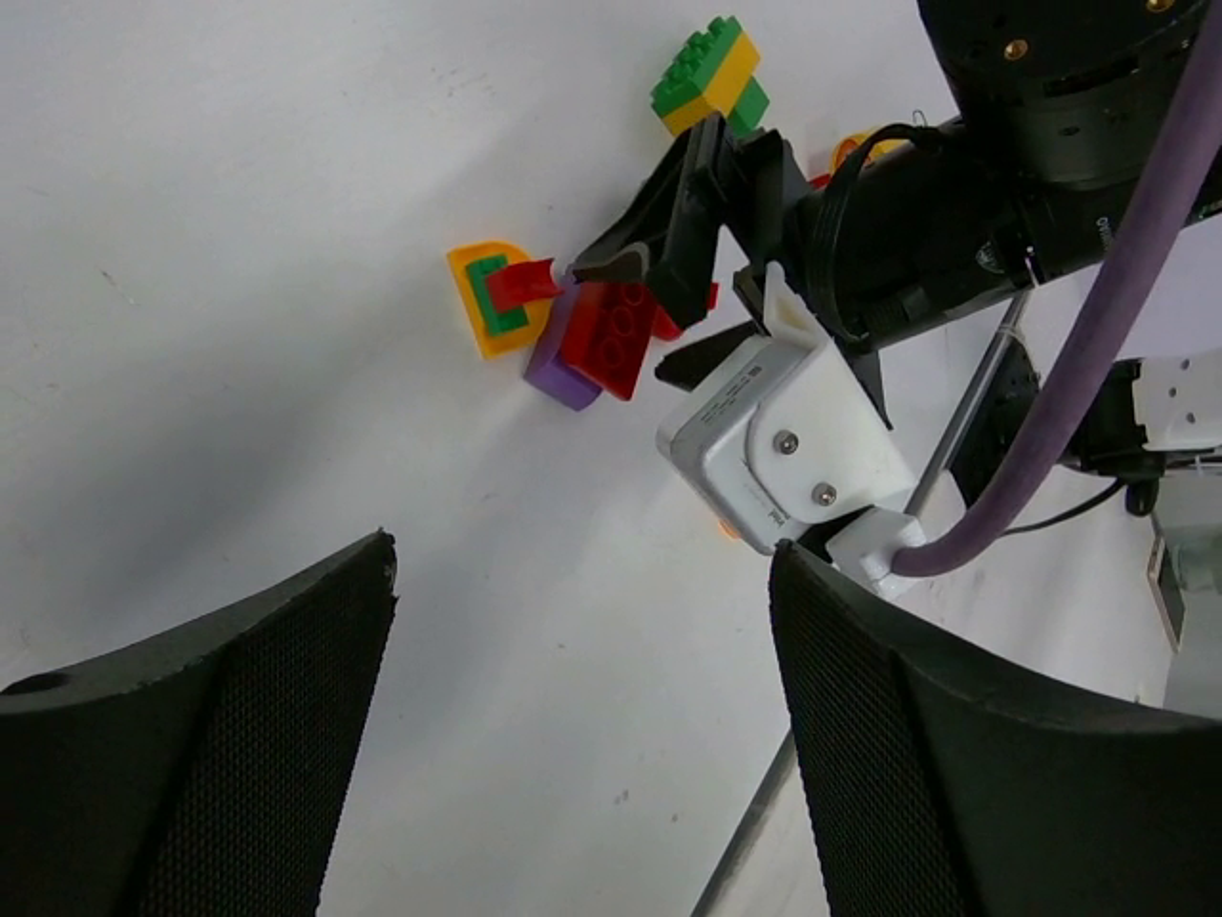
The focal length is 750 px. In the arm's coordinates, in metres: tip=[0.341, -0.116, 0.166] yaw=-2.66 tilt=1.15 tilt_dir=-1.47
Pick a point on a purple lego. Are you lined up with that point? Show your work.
Purple lego: at (548, 373)
Spot straight below the gripper: (316, 555)
Offset right in the image ≈ 0.092 m
Offset up in the image ≈ 0.081 m
Image right, in the arm's axes = (cos(yaw), sin(yaw)) = (cos(-2.66), sin(-2.66)) = (-0.886, -0.463)
Image up, in the arm's axes = (-sin(yaw), cos(yaw)) = (0.463, -0.886)
Move = offset right * image right + offset up * image up = 0.092 * (-0.886, -0.463) + 0.081 * (0.463, -0.886) = (-0.044, -0.114) m
Goal = tip + move = (0.341, -0.116) + (-0.044, -0.114) = (0.297, -0.230) m
Distance to move = sqrt((-0.044)^2 + (-0.114)^2) = 0.122 m
Lined up (within 0.02 m)? 0.122 >= 0.02, so no
